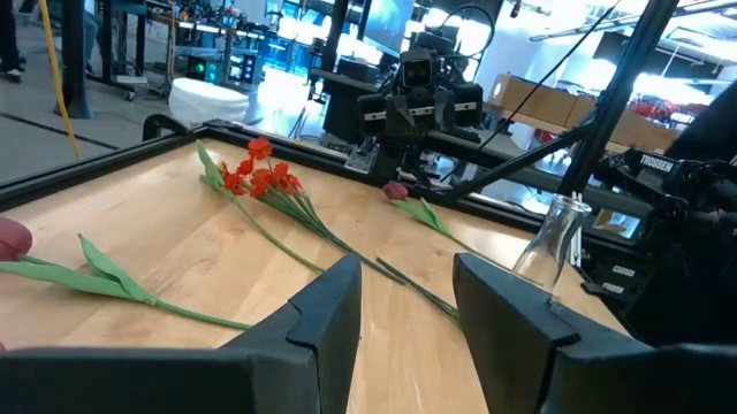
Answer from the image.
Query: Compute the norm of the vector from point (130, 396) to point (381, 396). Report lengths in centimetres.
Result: Around 28.7 centimeters
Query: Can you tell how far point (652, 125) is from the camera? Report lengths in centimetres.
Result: Around 226.0 centimeters
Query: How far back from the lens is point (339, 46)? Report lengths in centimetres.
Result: Around 121.2 centimeters
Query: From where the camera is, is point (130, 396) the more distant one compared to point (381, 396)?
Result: No
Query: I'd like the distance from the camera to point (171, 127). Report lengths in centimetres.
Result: Around 66.4 centimeters
